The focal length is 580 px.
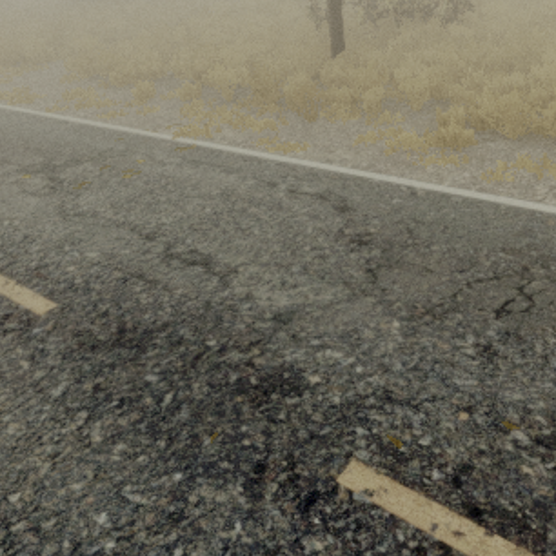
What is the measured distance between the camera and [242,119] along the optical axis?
10278 mm

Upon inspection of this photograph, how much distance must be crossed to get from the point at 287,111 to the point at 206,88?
303cm

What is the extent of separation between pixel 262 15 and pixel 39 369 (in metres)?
14.9

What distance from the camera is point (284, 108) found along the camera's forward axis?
1049 centimetres

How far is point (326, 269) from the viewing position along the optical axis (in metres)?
5.32

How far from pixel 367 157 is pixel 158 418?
4.98m

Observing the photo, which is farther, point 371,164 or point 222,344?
point 371,164

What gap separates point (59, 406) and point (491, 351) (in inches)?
124

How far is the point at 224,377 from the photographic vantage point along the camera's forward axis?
4389mm

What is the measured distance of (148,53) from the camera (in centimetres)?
1487

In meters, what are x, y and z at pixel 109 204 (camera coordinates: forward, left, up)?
(7.67, 1.97, 0.89)

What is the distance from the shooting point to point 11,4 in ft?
98.9

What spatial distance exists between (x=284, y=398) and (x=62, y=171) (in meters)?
6.34

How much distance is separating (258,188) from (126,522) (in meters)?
4.53

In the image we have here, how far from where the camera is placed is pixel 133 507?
3627mm

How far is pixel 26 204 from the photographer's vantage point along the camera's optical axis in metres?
8.19

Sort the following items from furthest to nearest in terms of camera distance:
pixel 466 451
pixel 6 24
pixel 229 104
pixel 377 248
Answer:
pixel 6 24, pixel 229 104, pixel 377 248, pixel 466 451

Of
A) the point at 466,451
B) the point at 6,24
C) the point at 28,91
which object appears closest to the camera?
the point at 466,451

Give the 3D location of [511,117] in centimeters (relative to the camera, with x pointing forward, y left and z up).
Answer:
(732, -311, 214)

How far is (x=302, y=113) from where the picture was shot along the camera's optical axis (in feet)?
33.0

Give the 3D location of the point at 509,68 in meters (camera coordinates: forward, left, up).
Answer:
(10.40, -4.37, 3.96)

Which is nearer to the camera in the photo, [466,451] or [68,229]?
[466,451]

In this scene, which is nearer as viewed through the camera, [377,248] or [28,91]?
[377,248]
